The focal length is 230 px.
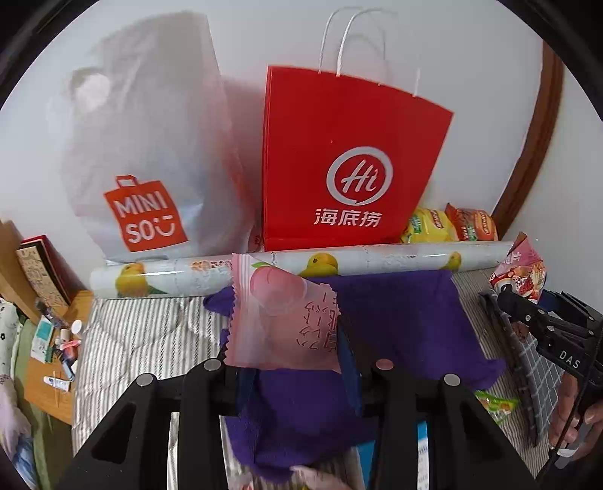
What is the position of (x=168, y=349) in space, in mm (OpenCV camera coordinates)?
(-160, 109, 241)

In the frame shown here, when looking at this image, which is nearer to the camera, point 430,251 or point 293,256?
point 293,256

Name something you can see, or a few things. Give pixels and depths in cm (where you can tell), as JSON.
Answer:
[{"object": "green candy", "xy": [498, 405]}, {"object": "pale pink peach-print snack packet", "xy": [283, 320], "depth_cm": 9.8}, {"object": "white Miniso bag", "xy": [151, 151], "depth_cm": 16.0}, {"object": "red paper bag", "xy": [351, 151], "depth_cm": 22.7}, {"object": "cluttered side table", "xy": [57, 372]}, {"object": "purple cloth", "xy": [400, 320], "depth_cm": 30.1}]

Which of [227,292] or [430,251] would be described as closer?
[227,292]

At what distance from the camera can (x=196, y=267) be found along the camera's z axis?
257 mm

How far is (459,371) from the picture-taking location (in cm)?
24.1

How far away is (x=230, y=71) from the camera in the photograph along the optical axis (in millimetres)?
224

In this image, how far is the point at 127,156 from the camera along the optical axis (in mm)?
155

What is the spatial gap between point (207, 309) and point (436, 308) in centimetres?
34.2

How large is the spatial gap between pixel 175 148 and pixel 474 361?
441mm

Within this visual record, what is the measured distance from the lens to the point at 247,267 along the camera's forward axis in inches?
3.94

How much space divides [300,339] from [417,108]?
10.23 inches

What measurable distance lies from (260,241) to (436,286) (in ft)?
0.969

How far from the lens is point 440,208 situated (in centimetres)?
47.6

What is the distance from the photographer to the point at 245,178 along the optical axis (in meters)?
0.321

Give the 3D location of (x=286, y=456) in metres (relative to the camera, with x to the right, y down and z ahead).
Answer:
(-0.010, 0.173, 0.152)

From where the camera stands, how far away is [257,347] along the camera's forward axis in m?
0.088
